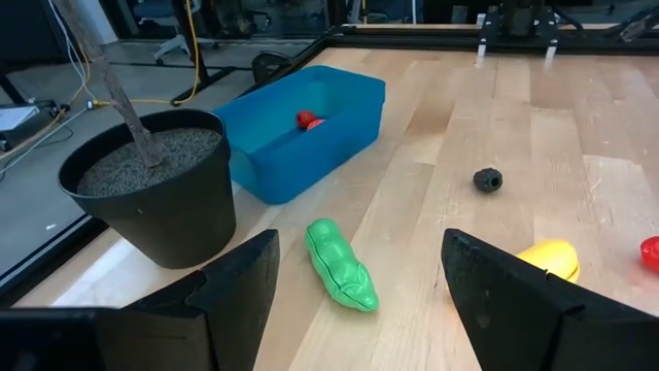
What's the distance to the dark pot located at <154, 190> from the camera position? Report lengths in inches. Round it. 8 in
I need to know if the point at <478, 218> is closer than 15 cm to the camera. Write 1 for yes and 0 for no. 0
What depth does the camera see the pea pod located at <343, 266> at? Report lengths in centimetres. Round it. 23 cm
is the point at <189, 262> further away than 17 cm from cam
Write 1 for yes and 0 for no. 1
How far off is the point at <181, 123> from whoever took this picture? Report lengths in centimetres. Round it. 30 cm
